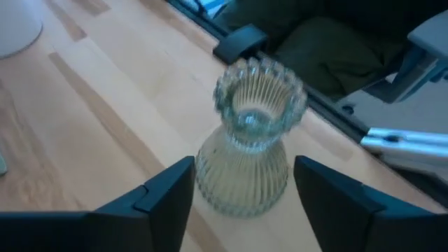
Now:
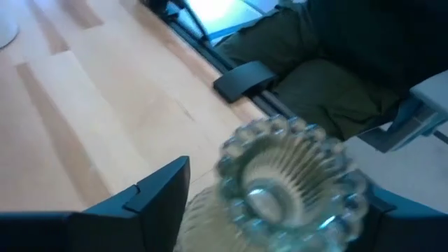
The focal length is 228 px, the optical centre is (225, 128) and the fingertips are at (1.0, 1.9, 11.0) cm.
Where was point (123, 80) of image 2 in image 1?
[137, 57]
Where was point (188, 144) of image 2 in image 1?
[198, 104]
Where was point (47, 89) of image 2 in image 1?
[78, 72]
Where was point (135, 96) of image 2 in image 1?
[149, 69]
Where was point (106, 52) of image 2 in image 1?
[118, 35]
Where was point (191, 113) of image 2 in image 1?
[197, 78]
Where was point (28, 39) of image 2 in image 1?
[52, 30]
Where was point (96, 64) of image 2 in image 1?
[112, 46]
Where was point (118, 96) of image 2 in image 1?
[136, 71]
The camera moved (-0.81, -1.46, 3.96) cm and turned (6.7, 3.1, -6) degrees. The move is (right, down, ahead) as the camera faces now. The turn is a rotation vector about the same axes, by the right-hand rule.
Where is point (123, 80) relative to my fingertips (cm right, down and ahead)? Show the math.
In image 1: (137, 57)
Lens distortion: small
Corrected for the turn = (137, 57) rotated by (-6.7, -3.1, 6) degrees = (132, 75)
Disparity in x = 132 - 123 = 9 px, too small to triangulate
Estimated depth ≈ 20.8 cm
Right of the camera = (x - centre x) × depth / focal length = (123 - 225) × 20.8 / 228 = -9.3 cm
Down from the camera = (y - centre y) × depth / focal length = (80 - 128) × 20.8 / 228 = -4.4 cm
From the fingertips = (right, down, depth) - fingertips = (-9.3, -4.4, 20.8) - (1.0, 1.9, 11.0) = (-10.3, -6.3, 9.8) cm
Between the fingers? no
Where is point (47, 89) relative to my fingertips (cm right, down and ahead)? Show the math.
In image 1: (78, 72)
Lens distortion: small
Corrected for the turn = (78, 72) rotated by (-6.7, -3.1, 6) degrees = (69, 82)
Disparity in x = 69 - 47 = 22 px
Pixels from centre = 69 - 225 = -156 px
Depth = (focal length × move right - pixels from centre × move ahead) / disparity = (228 × (-0.81) - (-156) × 3.96) / 22 = (-184.68 - (-617.76)) / 22 = 433.08 / 22 = 19.7 cm
Right of the camera ≈ -15.6 cm
Down from the camera ≈ -3.4 cm
From the fingertips = (right, down, depth) - fingertips = (-15.6, -3.4, 19.7) - (1.0, 1.9, 11.0) = (-16.6, -5.3, 8.7) cm
Between the fingers? no
